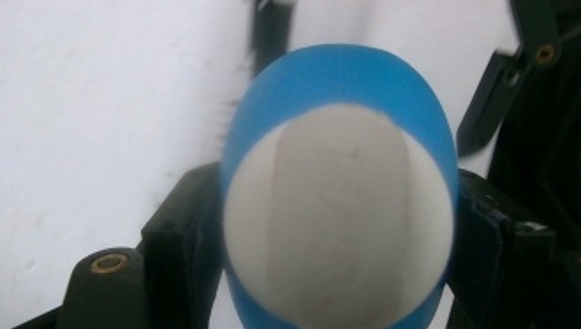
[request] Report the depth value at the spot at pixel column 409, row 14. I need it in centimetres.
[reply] about 35.4 centimetres
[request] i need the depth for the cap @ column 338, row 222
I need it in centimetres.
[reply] about 7.3 centimetres
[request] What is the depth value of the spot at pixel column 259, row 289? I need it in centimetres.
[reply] about 7.4 centimetres
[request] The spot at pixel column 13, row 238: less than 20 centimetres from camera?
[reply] no
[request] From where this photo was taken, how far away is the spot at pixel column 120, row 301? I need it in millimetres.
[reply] about 61 millimetres
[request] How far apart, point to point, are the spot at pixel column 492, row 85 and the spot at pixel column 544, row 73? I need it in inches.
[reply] about 15.0 inches
